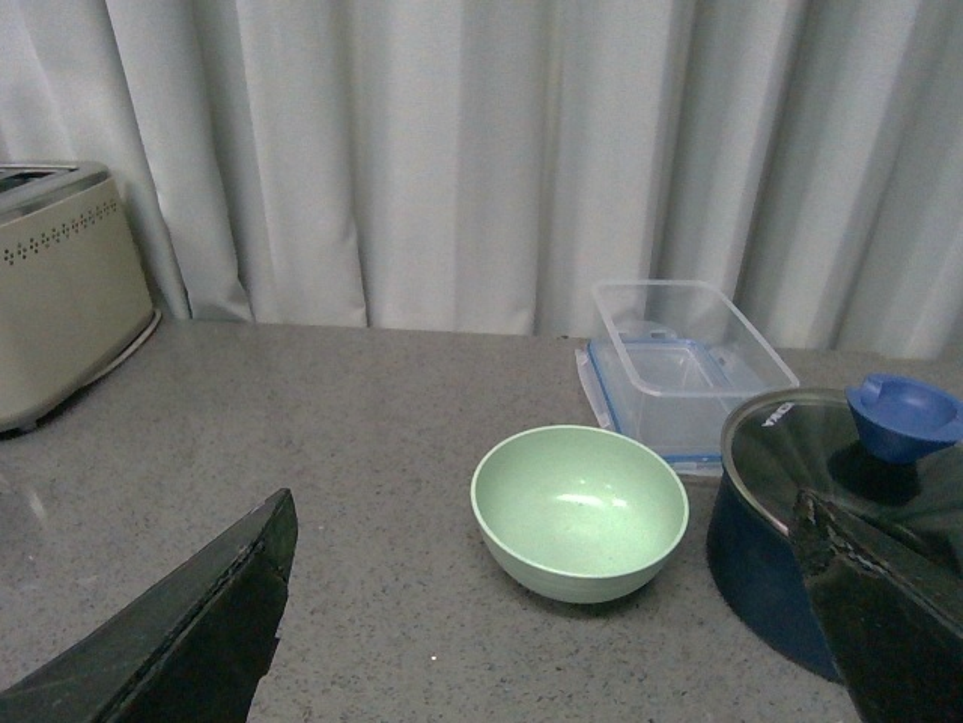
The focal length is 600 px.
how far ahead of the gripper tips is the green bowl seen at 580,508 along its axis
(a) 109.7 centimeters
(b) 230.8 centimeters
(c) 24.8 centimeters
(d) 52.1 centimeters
(c)
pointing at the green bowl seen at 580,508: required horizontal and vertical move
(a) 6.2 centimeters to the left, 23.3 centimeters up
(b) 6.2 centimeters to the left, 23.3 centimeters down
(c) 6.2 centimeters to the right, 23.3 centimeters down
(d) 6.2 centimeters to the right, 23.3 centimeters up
(c)
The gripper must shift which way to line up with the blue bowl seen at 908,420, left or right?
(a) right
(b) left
(a)
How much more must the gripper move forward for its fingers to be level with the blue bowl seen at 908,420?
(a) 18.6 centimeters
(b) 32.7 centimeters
(a)
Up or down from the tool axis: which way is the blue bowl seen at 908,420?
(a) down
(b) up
(a)
